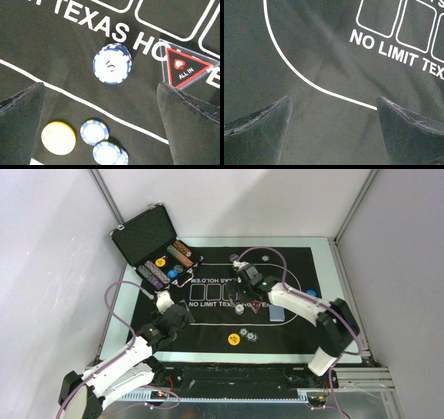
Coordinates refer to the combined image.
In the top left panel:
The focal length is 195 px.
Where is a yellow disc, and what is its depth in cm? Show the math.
Position in the image: (58, 137)
Edge pixels: (45, 127), (72, 149)
Span in the image = sqrt((72 - 45)^2 + (149 - 127)^2) = 35 px
Actual span: about 5.1 cm
Distance = focal length * actual span / span in the image = 195 * 5.1 / 35 = 28.4 cm
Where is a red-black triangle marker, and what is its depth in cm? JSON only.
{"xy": [184, 68], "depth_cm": 21.8}
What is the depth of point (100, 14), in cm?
23.0
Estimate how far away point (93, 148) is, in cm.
27.1
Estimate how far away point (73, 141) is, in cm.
27.5
